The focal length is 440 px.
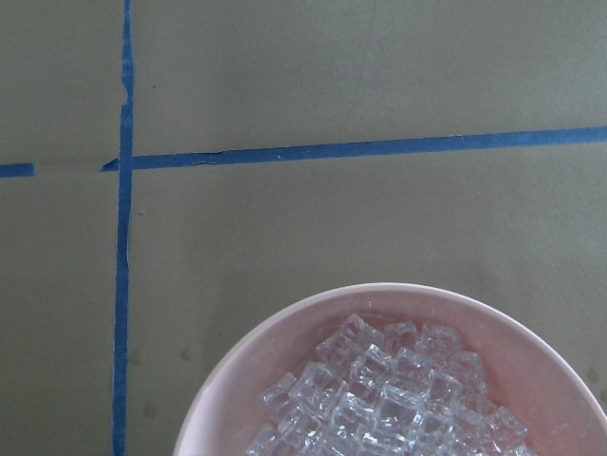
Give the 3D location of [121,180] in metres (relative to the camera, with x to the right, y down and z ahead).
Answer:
(-0.135, -0.034, 0.325)

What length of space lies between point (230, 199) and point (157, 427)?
16.6 centimetres

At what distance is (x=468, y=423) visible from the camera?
0.799 ft

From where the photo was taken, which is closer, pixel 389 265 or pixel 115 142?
pixel 389 265

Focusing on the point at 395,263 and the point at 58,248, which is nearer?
the point at 395,263

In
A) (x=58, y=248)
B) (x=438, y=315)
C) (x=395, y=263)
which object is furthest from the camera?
(x=58, y=248)

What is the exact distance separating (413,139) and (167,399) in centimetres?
24.9

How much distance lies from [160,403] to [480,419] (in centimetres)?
20.6

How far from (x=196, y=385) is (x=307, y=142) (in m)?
0.187

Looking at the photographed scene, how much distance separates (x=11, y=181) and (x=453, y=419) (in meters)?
0.348

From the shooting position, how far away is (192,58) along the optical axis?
13.07 inches

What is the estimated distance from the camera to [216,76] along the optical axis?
1.078 feet

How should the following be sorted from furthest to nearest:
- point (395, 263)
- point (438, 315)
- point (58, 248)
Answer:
point (58, 248)
point (395, 263)
point (438, 315)

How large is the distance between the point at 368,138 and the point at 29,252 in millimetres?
263

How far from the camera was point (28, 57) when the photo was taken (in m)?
0.344

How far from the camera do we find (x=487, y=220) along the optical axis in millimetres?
299

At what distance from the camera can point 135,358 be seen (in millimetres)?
308

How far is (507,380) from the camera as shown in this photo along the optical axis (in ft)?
0.791

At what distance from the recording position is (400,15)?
1.056ft

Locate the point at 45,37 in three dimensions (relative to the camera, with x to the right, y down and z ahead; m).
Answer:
(-0.205, -0.149, 0.345)

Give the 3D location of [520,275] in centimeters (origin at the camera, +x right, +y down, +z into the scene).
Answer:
(14.4, 3.2, 29.3)

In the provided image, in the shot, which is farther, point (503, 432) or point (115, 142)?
point (115, 142)

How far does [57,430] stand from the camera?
0.307m
